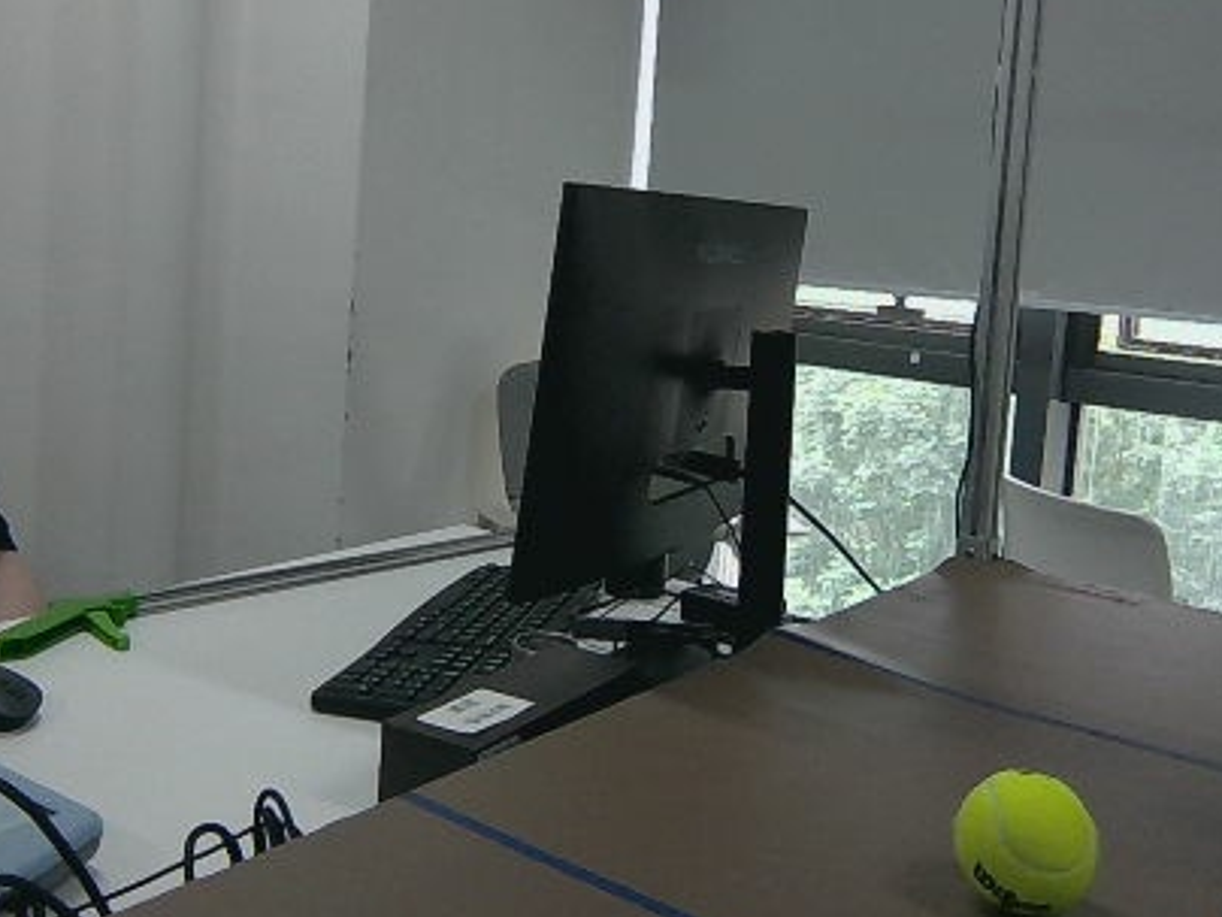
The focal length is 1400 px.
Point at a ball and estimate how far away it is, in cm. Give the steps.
Pixel: (1026, 833)
Edges: (1025, 770), (1025, 915)
Size in the image = 915 - 770 = 145 px
Real size: about 6.7 cm
Distance = focal length * real size / size in the image = 1400 * 6.7 / 145 = 64.7 cm
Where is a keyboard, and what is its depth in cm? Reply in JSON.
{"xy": [467, 631], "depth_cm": 134.7}
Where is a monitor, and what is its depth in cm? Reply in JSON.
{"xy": [663, 404], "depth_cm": 120.5}
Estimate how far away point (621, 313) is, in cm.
110.1
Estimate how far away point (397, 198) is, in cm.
245.7
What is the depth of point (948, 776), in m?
0.86
